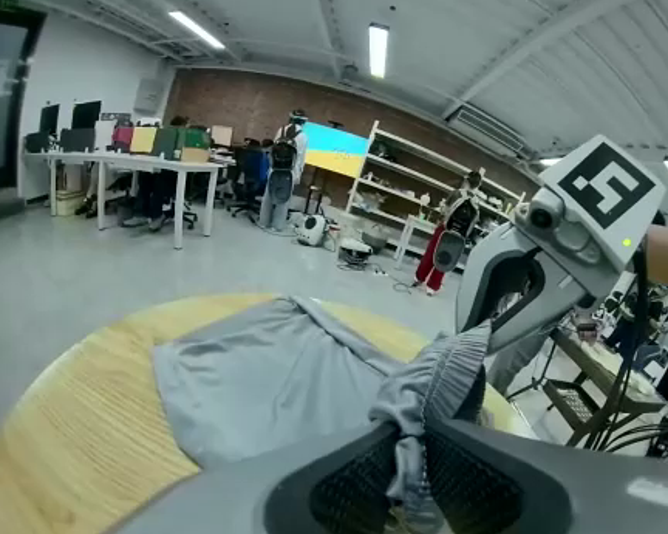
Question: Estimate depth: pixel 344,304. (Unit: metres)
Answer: approx. 1.949 m

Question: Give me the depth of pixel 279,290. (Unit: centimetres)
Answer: approx. 193.1 cm

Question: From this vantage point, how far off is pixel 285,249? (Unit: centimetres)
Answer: approx. 283.3 cm

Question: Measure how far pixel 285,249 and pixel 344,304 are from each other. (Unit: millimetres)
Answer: approx. 1206 mm

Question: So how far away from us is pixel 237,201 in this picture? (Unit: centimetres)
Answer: approx. 424.4 cm

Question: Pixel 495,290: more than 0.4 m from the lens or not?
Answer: no

